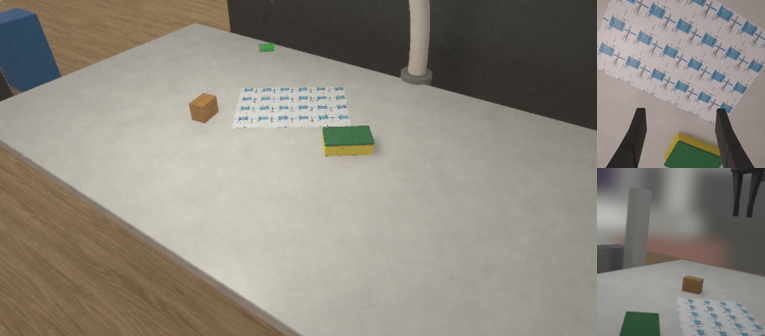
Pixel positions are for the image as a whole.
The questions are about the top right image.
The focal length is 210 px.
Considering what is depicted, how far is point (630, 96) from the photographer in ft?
1.373

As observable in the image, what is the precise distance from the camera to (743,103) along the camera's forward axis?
425 millimetres

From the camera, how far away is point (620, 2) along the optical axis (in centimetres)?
34.9

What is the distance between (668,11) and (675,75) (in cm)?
11.7

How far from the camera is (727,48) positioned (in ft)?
1.244

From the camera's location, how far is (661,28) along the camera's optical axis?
0.365 meters

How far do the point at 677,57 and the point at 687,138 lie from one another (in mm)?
176

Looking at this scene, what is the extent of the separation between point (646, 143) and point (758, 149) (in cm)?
25.4

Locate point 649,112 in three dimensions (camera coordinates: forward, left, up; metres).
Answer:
(0.434, 0.066, -0.059)

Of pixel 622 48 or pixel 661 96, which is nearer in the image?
pixel 622 48

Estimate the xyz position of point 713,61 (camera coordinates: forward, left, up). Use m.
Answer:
(0.389, -0.060, 0.043)

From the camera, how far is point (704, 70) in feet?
1.300

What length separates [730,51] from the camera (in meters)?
0.381

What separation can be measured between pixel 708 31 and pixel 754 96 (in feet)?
0.536

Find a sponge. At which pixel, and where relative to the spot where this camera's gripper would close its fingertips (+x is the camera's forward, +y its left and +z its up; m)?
(692, 153), offset (0.309, -0.023, -0.124)

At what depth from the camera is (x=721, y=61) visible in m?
0.389
